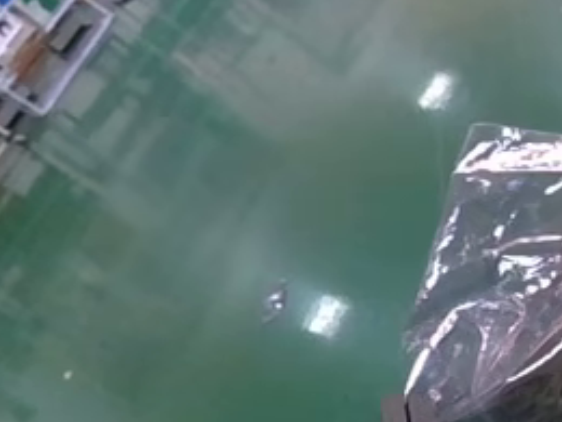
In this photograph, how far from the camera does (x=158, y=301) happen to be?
3.000 m

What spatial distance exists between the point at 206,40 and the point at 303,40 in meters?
1.047

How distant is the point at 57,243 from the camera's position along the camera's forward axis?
420.6 cm

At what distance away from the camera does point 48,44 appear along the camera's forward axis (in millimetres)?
5876

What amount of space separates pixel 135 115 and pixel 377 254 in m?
2.537

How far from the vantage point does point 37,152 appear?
5.585 metres

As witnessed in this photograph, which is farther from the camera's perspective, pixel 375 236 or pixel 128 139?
pixel 128 139

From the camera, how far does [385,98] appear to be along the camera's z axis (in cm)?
255.6

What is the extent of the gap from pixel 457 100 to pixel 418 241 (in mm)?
441

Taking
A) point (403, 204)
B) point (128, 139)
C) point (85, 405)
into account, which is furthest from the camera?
point (128, 139)

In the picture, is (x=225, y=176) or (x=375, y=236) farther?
(x=225, y=176)

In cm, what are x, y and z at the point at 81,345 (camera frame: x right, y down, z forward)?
(-72.8, 48.5, 330.6)

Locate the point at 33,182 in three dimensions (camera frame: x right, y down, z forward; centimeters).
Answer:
(-144.3, -17.8, 518.6)

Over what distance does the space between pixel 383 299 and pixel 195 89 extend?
2103 mm

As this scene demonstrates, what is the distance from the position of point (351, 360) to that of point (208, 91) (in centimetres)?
199.9

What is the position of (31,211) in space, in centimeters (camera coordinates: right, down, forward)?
(-136.3, -1.3, 487.6)

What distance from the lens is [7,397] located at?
11.694 ft

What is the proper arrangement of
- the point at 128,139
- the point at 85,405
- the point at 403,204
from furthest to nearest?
the point at 128,139 > the point at 85,405 > the point at 403,204

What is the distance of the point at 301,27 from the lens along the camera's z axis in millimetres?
3367

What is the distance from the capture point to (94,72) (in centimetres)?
568.7

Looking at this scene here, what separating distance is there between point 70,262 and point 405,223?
2.154 meters

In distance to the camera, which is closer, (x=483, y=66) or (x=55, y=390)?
(x=483, y=66)

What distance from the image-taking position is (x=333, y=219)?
2422 mm
